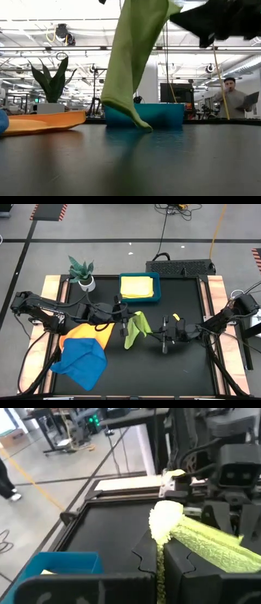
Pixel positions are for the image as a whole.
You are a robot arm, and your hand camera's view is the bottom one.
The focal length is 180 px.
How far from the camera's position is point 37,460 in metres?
4.546

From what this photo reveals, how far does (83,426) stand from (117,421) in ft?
13.865

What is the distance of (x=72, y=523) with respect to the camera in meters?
0.618

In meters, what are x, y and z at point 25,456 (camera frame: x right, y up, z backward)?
(-2.940, 1.377, -5.083)

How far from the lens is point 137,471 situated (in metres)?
2.722

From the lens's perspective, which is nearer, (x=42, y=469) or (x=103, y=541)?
(x=103, y=541)

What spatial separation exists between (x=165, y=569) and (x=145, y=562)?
23 millimetres

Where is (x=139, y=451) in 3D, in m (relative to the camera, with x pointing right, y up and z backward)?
(0.180, 0.999, -3.258)

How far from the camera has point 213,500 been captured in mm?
224

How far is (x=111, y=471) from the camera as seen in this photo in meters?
2.972

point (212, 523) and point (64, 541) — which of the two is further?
point (64, 541)

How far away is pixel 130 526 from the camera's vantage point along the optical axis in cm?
54.9

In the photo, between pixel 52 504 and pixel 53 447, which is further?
pixel 53 447

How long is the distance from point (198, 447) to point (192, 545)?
243 mm

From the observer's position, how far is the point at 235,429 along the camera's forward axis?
9.40 inches

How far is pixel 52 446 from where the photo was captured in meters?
4.548

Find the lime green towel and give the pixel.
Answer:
[166, 519]

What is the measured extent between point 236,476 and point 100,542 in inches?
16.35
